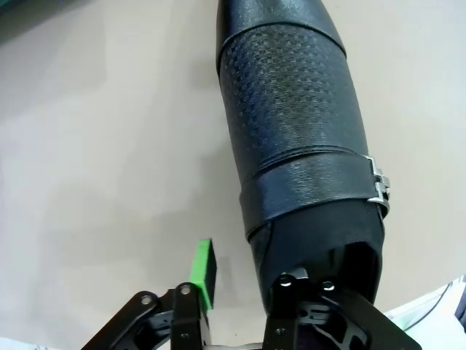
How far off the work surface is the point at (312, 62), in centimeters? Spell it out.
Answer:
five centimetres
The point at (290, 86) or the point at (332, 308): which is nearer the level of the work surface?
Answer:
the point at (290, 86)
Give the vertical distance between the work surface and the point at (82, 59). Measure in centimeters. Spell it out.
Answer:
zero centimetres
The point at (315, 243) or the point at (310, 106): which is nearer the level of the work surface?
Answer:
the point at (310, 106)
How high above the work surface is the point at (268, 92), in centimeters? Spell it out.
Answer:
six centimetres
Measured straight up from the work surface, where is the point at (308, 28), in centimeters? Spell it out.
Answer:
four centimetres
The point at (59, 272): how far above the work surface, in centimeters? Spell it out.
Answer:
zero centimetres
